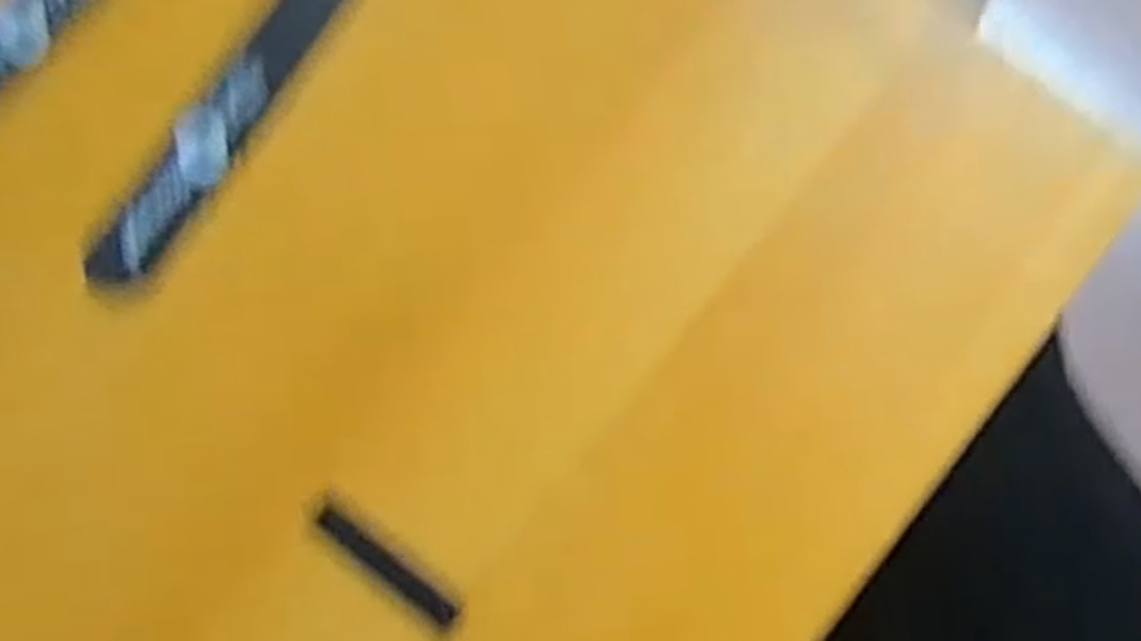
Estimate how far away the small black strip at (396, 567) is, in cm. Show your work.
Opposite edges: (314, 508), (459, 626)
Actual span: about 4.7 cm
Apparent span = sqrt((459 - 314)^2 + (626 - 508)^2) = 187 px
Focal length: about 1150 px
Depth = focal length * actual span / apparent span = 1150 * 4.7 / 187 = 28.9 cm
